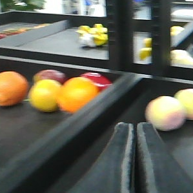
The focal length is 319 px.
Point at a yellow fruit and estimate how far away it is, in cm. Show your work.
Location: (46, 95)
Edges: (41, 111), (46, 79)
Size in pixels = √((46 - 41)² + (111 - 79)²) = 32 px
Actual size ≈ 7.9 cm
Distance from the camera = focal length × actual size / size in pixels = 319 × 7.9 / 32 = 78.8 cm
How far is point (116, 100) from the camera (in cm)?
72.1
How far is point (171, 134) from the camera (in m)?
0.704
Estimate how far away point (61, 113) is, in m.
0.804
